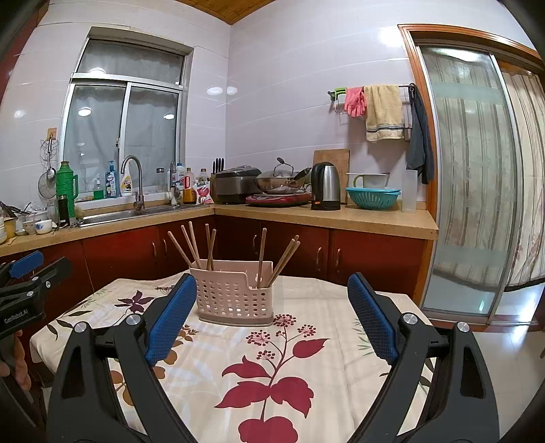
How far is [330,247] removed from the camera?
0.81 metres

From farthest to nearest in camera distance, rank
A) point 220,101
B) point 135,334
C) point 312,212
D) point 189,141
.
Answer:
point 220,101 → point 189,141 → point 312,212 → point 135,334

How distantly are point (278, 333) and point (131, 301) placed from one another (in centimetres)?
44.9

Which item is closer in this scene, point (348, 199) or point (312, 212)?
point (312, 212)

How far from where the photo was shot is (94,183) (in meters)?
1.06

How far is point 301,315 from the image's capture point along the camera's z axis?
0.49 meters

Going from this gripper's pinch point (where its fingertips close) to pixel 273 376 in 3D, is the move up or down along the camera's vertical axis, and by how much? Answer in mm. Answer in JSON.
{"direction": "down", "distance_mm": 243}

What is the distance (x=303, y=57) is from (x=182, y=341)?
1.84 m

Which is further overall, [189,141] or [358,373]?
[189,141]

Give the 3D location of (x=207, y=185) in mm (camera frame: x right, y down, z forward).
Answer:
(-483, -248, 1484)

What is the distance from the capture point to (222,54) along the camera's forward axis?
1695 millimetres

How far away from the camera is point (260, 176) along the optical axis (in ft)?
4.04

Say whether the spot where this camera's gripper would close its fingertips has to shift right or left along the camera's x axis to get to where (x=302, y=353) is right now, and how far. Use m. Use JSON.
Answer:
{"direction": "right", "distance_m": 0.058}

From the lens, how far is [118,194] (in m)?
1.21

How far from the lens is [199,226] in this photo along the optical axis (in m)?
1.16

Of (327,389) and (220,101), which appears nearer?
(327,389)

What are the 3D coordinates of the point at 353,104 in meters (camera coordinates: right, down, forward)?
(0.472, -0.676, 1.043)

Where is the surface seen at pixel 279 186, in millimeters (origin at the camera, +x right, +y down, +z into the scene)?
(35, -188, 1188)

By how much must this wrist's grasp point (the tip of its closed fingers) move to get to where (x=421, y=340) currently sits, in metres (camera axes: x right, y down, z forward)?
(0.057, 0.011, -0.072)

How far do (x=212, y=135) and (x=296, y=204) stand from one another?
1.16m

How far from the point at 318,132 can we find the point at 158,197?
4.189ft

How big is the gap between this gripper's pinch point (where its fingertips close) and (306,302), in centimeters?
47.8

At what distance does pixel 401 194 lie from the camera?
1025mm

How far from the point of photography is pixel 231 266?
488 millimetres

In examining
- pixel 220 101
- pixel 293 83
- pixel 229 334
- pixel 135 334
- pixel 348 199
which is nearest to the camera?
pixel 135 334

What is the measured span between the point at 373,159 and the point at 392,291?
32.29 inches

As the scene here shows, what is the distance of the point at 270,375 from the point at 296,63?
1839mm
